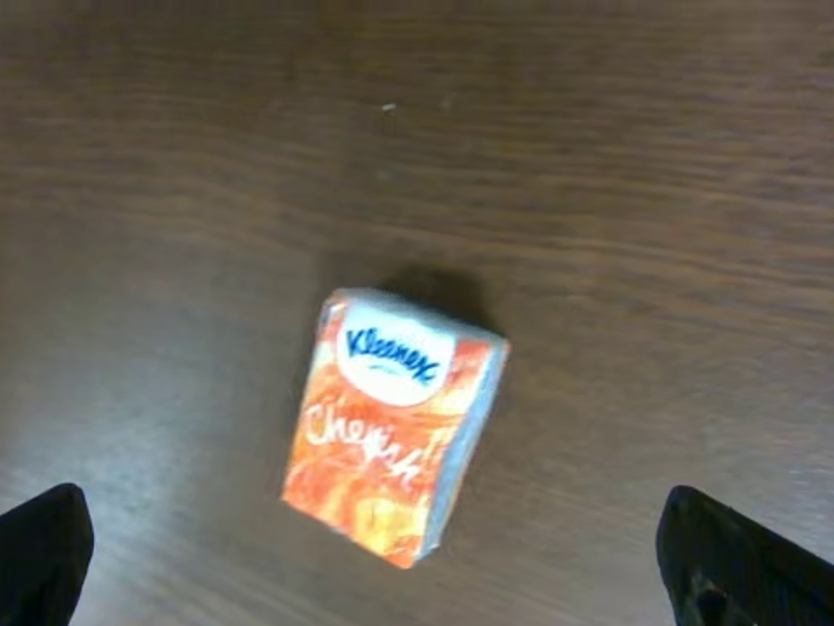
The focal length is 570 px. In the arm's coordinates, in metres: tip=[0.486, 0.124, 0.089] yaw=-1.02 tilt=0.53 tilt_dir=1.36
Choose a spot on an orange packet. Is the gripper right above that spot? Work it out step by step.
Orange packet: pixel (403, 366)
Going straight down, the gripper lands at: (464, 420)
Error right in the image: about -0.018 m
Error up in the image: about 0.015 m
Image right, in the arm's axes = (cos(yaw), sin(yaw)) = (cos(-1.02), sin(-1.02)) = (0.523, -0.852)
Image up, in the arm's axes = (-sin(yaw), cos(yaw)) = (0.852, 0.523)
Move = error right * image right + error up * image up = -0.018 * (0.523, -0.852) + 0.015 * (0.852, 0.523) = (0.003, 0.023) m
New position = tip + move = (0.486, 0.124) + (0.003, 0.023) = (0.489, 0.147) m
Distance to move = sqrt(0.003^2 + 0.023^2) = 0.023 m
Lined up (within 0.02 m)? 0.023 >= 0.02, so no
